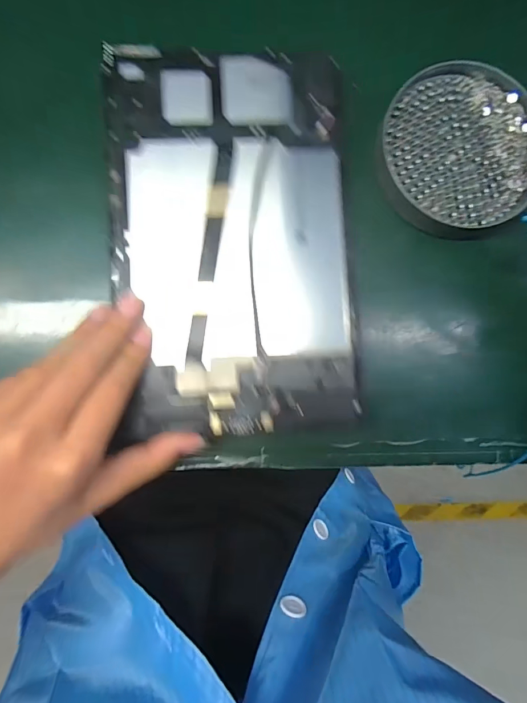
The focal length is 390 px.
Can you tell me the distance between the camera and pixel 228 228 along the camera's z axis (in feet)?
0.800

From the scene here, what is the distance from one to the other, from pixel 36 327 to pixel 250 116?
0.196m

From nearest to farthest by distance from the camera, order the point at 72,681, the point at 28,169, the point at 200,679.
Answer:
1. the point at 200,679
2. the point at 28,169
3. the point at 72,681

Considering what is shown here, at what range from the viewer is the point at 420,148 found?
10.55 inches

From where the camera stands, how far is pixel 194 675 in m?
0.235

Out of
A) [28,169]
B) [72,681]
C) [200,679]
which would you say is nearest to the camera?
[200,679]

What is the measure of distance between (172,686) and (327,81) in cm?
40.0

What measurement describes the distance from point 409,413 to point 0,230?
1.003 feet

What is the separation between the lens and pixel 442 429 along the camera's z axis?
0.272 meters

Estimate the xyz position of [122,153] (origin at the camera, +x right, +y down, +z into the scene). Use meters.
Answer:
(-0.088, -0.123, 0.240)

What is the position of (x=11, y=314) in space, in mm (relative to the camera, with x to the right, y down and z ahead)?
(-167, -25, 256)

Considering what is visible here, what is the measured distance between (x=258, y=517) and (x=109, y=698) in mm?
175

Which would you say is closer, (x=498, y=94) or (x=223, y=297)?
(x=223, y=297)

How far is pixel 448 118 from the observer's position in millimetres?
271

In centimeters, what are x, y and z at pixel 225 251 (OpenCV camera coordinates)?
(-2.4, -6.3, 24.4)

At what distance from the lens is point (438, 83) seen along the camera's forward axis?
0.272 m

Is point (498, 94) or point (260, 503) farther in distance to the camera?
point (260, 503)

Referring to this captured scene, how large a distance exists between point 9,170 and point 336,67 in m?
0.224

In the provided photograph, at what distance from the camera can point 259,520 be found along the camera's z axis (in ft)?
1.282

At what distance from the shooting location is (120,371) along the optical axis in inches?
8.38

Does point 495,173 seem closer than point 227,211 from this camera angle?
No

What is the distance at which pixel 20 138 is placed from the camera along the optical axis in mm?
257
